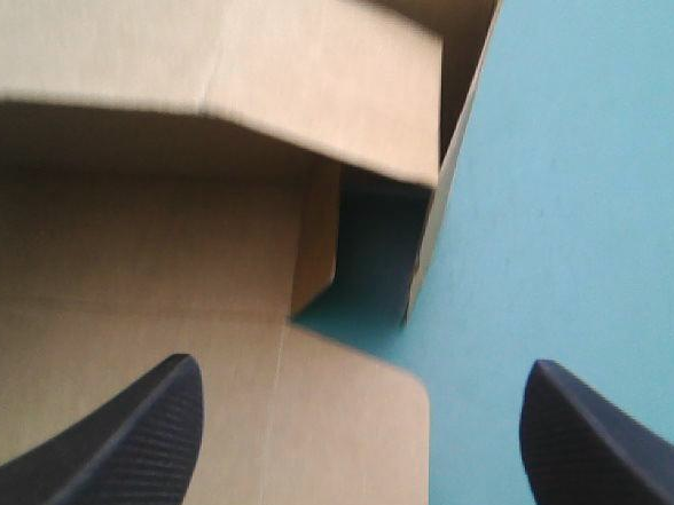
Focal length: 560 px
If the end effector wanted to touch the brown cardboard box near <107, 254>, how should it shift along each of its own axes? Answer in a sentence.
Measured from the fingertips in the gripper's own frame, the brown cardboard box near <107, 254> lies 0.173 m left, 0.069 m down and 0.260 m forward.
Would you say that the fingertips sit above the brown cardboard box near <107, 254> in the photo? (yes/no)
No.
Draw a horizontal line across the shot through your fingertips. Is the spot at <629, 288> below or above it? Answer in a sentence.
In the shot, the spot at <629, 288> is above the fingertips.
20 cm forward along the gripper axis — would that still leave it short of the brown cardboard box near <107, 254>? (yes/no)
Yes
